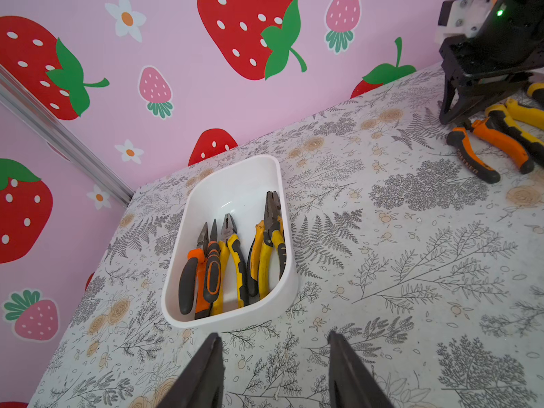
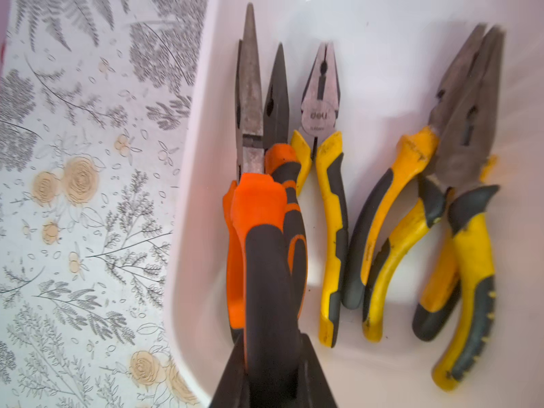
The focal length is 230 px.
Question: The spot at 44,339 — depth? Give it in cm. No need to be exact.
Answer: ~22 cm

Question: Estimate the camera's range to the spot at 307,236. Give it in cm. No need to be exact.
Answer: ~15 cm

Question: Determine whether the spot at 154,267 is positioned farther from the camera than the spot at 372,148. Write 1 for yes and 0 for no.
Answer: 1

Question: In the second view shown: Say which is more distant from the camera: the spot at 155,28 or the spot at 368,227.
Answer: the spot at 155,28

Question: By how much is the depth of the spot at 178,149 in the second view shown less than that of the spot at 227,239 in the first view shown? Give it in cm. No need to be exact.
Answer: 17 cm

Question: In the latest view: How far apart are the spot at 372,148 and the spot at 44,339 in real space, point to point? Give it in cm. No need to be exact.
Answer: ~32 cm

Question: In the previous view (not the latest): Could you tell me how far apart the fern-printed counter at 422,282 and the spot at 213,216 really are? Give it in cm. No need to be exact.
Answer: ~32 cm

